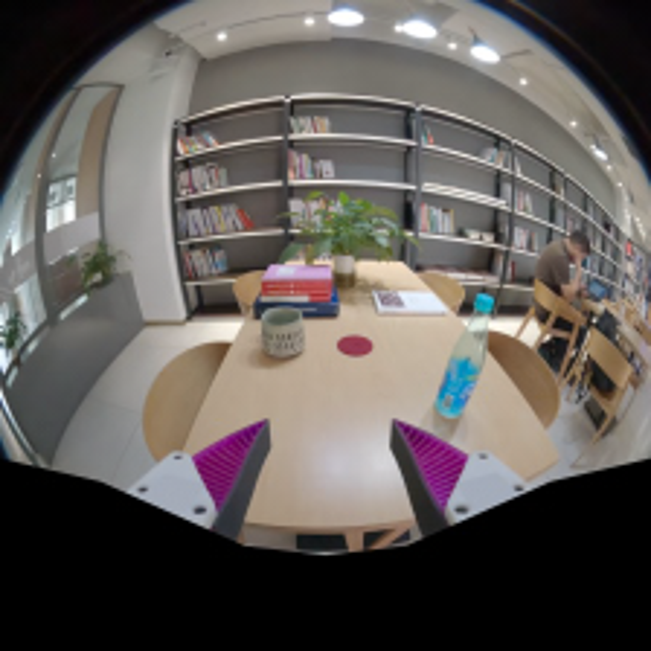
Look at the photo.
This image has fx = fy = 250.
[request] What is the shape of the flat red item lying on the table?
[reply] Round and flat
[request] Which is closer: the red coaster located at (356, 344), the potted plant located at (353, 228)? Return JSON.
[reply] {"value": "red coaster"}
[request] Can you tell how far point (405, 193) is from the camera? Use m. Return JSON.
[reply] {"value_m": 2.07}
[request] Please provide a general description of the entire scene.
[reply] The scene shows a library-like room with tall shelves of books along a grey wall and lights on the ceiling. In the foreground, a gripper with two purple-lined fingers faces a table holding a cup, a bottle, a stack of books, a leafy plant and a flat red item. On the right, a person is seated at another table in the background.
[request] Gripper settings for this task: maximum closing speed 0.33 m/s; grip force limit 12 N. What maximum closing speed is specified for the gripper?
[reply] The maximum closing speed specified for the gripper is 0.33 m/s.
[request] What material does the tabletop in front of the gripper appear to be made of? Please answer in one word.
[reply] Wood
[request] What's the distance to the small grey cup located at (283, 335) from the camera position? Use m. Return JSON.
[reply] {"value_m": 0.54}
